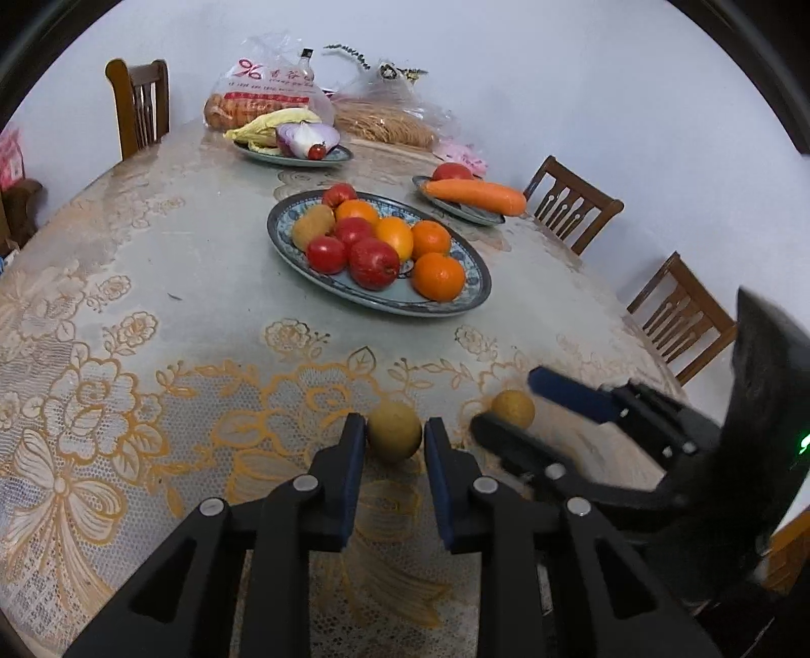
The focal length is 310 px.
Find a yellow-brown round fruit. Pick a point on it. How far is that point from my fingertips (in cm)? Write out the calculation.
Where the fingertips would meet: at (390, 426), depth ≈ 13.1 cm
Yellow-brown round fruit: at (394, 431), depth ≈ 11.3 cm
Ahead = object depth - fingertip depth = 11.3 - 13.1 = -1.8 cm
Right of the fingertips ≈ 0.1 cm
Down from the fingertips ≈ -0.3 cm
Straight-line distance = √(ahead² + right² + down²) = √((-1.8)² + 0.1² + (-0.3)²) = 1.8 cm
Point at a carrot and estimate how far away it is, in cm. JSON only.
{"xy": [473, 196], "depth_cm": 36.0}
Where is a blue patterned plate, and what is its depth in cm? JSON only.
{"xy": [458, 303], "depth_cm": 20.2}
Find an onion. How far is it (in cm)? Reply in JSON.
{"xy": [306, 137], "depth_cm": 31.1}
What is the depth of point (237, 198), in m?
0.241
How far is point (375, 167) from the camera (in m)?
0.444
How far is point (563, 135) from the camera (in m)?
1.143
